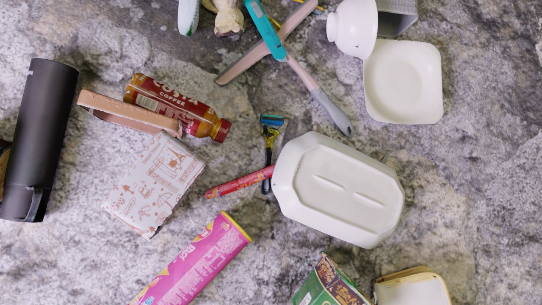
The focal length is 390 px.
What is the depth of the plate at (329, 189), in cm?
67.4
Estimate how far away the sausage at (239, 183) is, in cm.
66.3
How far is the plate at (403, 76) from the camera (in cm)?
74.1
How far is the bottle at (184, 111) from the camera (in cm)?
64.6
